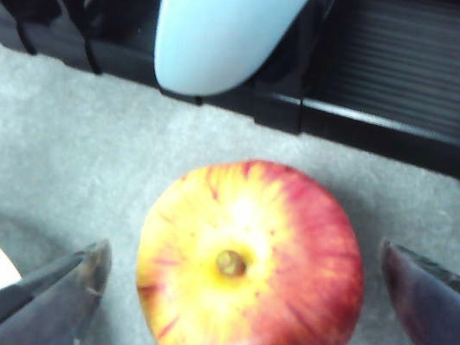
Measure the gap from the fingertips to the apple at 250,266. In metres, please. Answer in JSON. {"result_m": 0.029}
